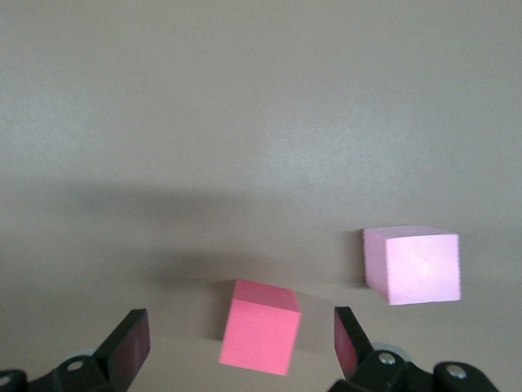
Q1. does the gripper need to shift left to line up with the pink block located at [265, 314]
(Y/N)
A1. N.

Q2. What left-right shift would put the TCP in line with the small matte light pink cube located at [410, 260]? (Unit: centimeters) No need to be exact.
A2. Should be 14 cm to the right.

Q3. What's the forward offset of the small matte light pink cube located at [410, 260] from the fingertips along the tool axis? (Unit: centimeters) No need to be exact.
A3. 10 cm in the pointing direction.

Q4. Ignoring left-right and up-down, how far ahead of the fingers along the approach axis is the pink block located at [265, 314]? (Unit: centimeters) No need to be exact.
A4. 10 cm from the fingertips.

